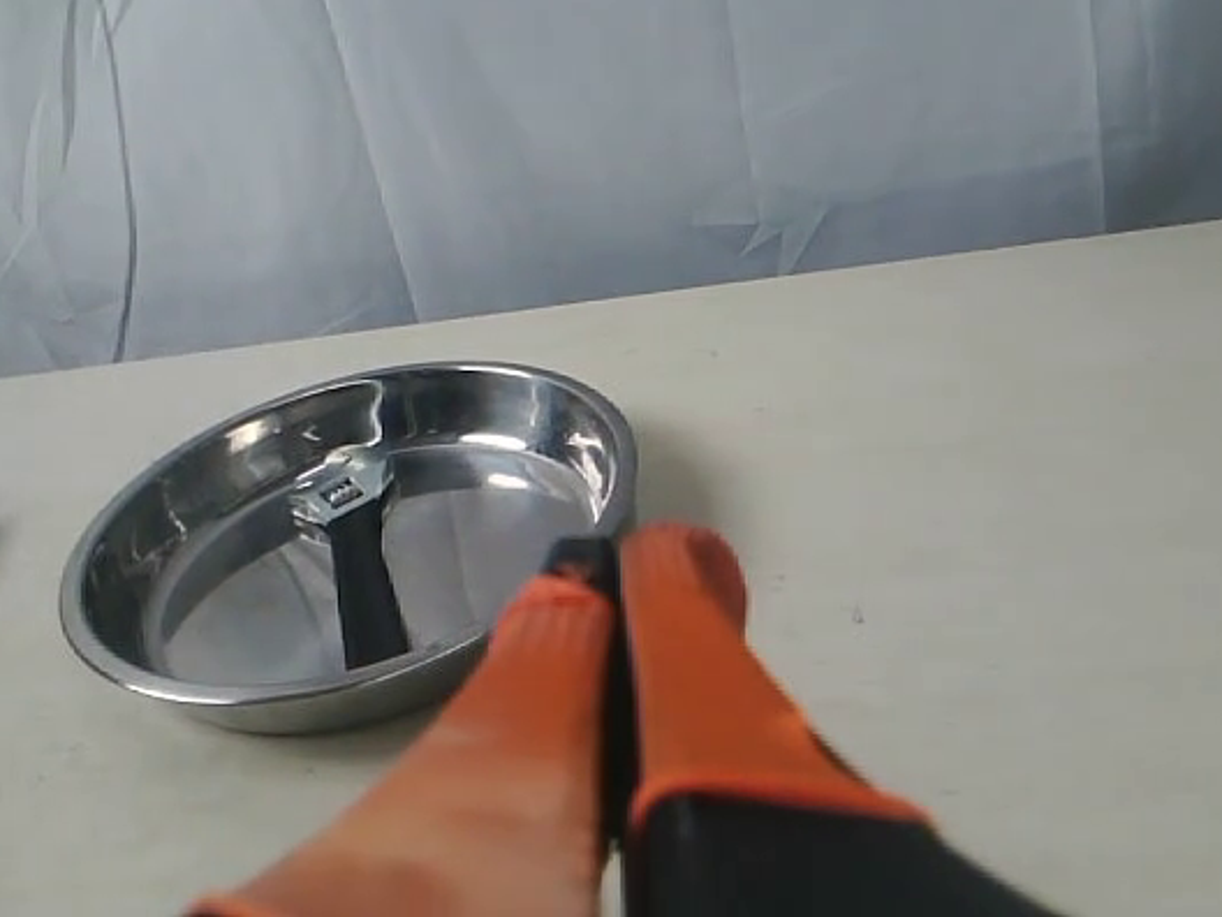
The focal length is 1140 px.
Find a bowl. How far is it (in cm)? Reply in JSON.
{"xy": [142, 626], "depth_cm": 46.1}
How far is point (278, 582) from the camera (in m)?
0.488
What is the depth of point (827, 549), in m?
0.446
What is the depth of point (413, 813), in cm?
6.9
